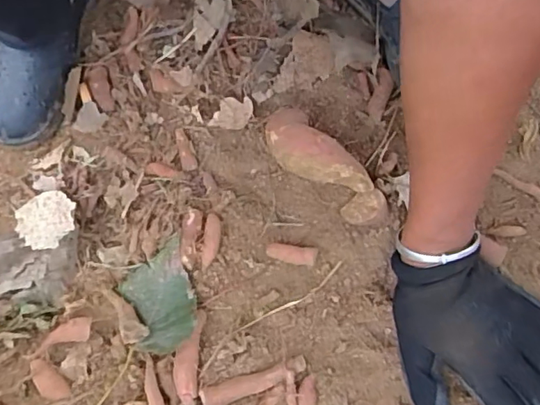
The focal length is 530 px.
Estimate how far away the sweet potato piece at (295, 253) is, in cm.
42.8
